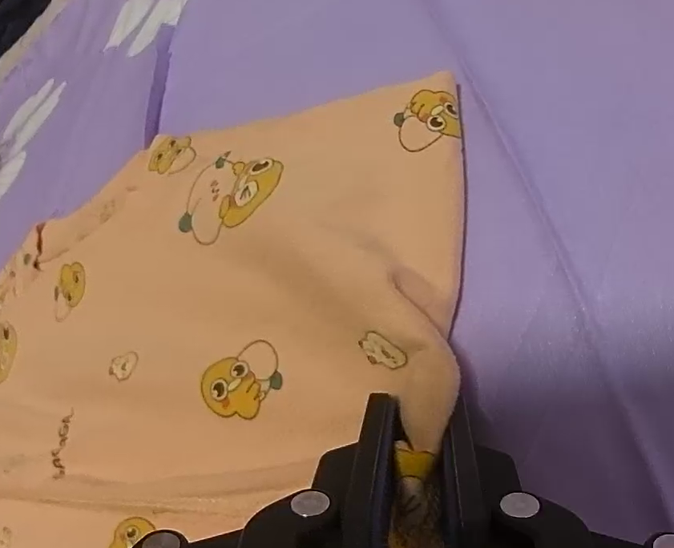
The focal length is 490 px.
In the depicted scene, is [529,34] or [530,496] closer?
[530,496]

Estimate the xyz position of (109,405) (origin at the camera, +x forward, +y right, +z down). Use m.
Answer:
(0.155, -0.080, 0.044)

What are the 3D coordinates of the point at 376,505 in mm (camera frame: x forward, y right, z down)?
(76, 5, 38)

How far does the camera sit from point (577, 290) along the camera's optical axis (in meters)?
0.107

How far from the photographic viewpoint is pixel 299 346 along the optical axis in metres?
0.130

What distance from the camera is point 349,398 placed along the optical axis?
116 millimetres

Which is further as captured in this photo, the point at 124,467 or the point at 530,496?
the point at 124,467

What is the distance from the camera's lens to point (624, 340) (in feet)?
0.316

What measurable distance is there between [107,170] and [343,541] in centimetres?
25.4

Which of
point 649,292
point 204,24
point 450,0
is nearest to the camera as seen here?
point 649,292

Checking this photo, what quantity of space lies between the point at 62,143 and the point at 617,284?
38.4cm

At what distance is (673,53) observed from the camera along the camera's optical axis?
0.419ft

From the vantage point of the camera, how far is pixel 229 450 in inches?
4.96

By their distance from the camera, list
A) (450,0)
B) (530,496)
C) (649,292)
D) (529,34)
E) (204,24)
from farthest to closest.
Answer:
1. (204,24)
2. (450,0)
3. (529,34)
4. (649,292)
5. (530,496)

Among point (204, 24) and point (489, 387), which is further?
point (204, 24)

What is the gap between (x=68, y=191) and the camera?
281 mm

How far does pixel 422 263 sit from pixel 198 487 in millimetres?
86

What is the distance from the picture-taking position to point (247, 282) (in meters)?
0.147

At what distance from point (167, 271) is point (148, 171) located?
67 mm

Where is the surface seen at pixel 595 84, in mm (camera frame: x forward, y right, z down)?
(135, 81, -63)

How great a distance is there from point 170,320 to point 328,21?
164 millimetres

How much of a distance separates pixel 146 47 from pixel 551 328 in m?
0.367

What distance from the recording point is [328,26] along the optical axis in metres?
0.225
